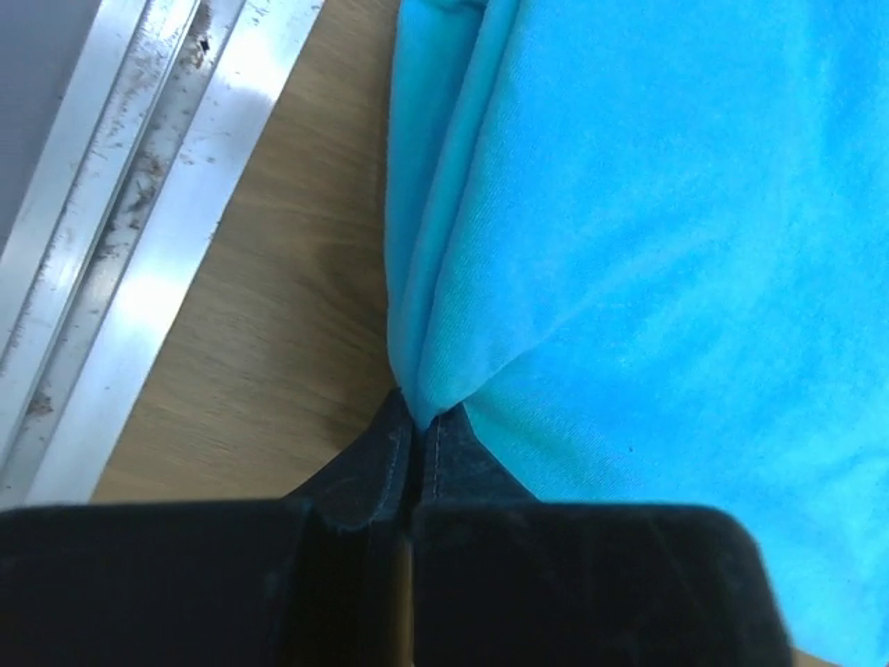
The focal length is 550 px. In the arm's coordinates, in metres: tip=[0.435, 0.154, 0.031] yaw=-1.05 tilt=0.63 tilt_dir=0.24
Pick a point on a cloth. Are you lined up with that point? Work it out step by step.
Cloth: at (636, 202)
Going straight down, the gripper lands at: (419, 382)
Error right in the picture ≈ 0.052 m
Error up in the picture ≈ 0.053 m
Picture right, in the arm's axes = (cos(yaw), sin(yaw)) = (cos(-1.05), sin(-1.05)) = (0.498, -0.867)
Picture up, in the arm's axes = (-sin(yaw), cos(yaw)) = (0.867, 0.498)
Move = error right * picture right + error up * picture up = 0.052 * (0.498, -0.867) + 0.053 * (0.867, 0.498) = (0.072, -0.019) m
New position = tip + move = (0.435, 0.154) + (0.072, -0.019) = (0.507, 0.135) m
Length of the move = sqrt(0.072^2 + (-0.019)^2) = 0.074 m
Lined up (within 0.02 m)? 0.074 >= 0.02, so no
